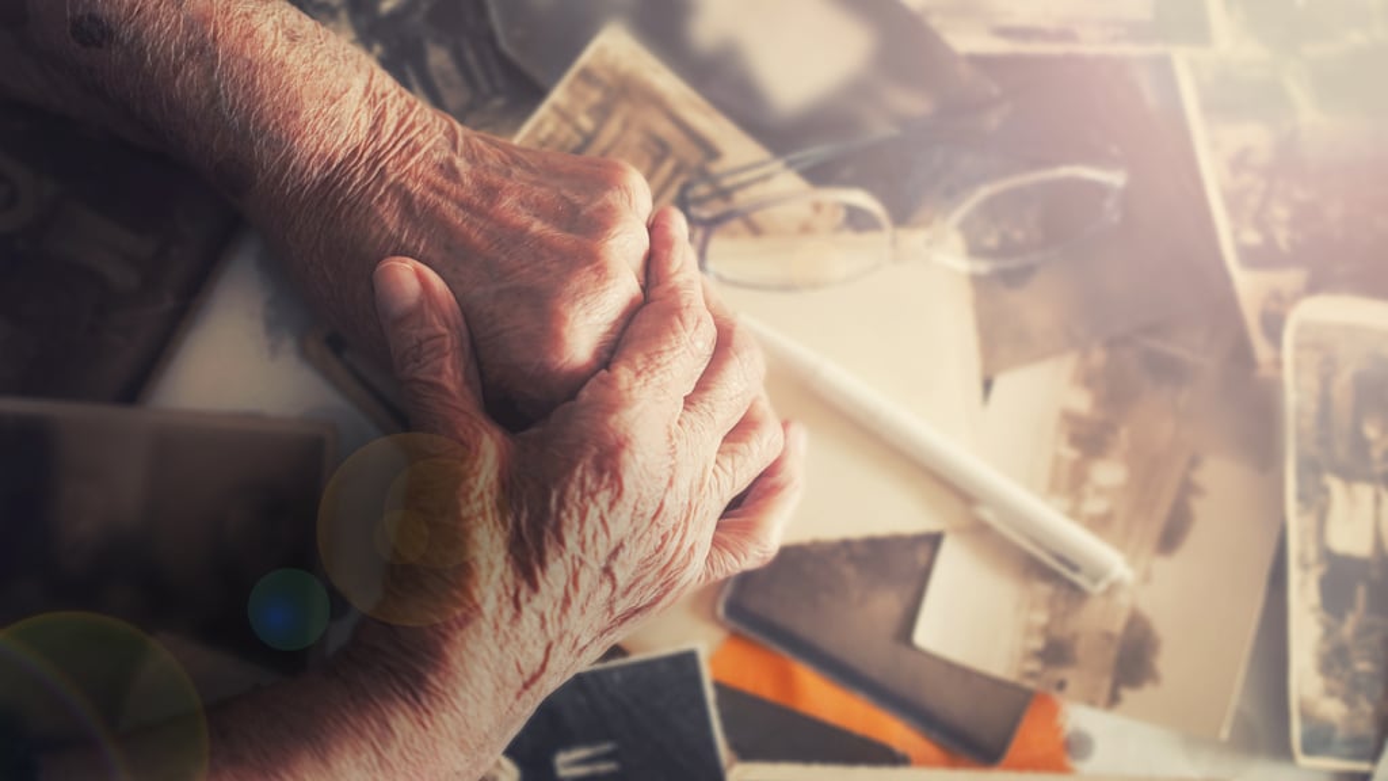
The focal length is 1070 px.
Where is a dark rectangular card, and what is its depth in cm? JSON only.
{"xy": [873, 636], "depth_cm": 30.8}
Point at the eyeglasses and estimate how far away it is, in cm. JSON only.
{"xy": [868, 233], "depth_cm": 32.8}
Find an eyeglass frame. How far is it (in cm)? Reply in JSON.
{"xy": [872, 206], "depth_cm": 33.0}
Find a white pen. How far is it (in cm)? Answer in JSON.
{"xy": [958, 471], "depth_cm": 31.2}
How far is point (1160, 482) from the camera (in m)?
0.33
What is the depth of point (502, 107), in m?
0.32
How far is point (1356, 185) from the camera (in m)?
0.35
